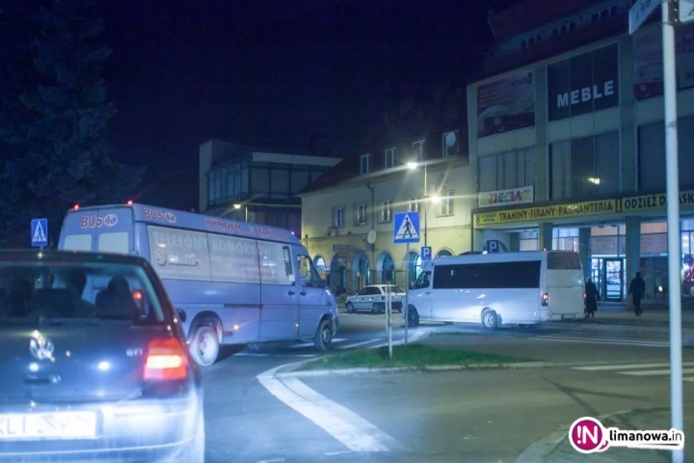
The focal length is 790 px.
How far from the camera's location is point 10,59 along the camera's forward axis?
27.5 meters

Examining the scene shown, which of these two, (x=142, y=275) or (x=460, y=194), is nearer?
(x=142, y=275)

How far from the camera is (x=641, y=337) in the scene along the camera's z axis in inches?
903

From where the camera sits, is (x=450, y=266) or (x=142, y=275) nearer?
(x=142, y=275)

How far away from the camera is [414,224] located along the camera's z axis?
16188 millimetres

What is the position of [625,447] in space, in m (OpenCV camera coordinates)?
(2.56, 1.98, 7.26)

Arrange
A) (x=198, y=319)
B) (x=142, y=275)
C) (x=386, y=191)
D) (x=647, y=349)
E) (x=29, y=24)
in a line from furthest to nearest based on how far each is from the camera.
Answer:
(x=386, y=191)
(x=29, y=24)
(x=647, y=349)
(x=198, y=319)
(x=142, y=275)

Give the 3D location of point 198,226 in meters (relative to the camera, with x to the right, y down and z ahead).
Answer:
(-2.84, -0.09, 15.11)

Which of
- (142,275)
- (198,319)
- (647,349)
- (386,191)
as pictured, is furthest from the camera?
(386,191)

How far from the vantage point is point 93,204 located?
92.8 ft

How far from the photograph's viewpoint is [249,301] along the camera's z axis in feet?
52.3

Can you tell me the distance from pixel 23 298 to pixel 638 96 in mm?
32653

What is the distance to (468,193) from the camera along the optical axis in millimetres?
42812

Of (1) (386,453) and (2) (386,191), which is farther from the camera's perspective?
(2) (386,191)

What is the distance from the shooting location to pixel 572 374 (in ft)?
44.5

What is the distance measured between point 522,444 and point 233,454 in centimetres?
289

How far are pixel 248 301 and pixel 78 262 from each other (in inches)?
414

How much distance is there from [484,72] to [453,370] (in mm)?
31686

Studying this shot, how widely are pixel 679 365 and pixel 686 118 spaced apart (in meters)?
29.2

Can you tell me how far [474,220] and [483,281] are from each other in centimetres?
1582

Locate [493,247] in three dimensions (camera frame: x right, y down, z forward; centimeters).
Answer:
(622, 70, 3366)

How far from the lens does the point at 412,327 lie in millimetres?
28609

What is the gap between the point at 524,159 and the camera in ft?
129
